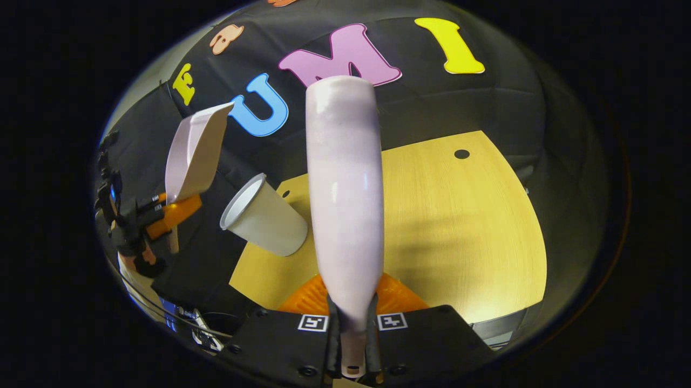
| desk position in the image | (459, 227) |
| the spot at (438, 256) z distance from camera | 0.313 metres |
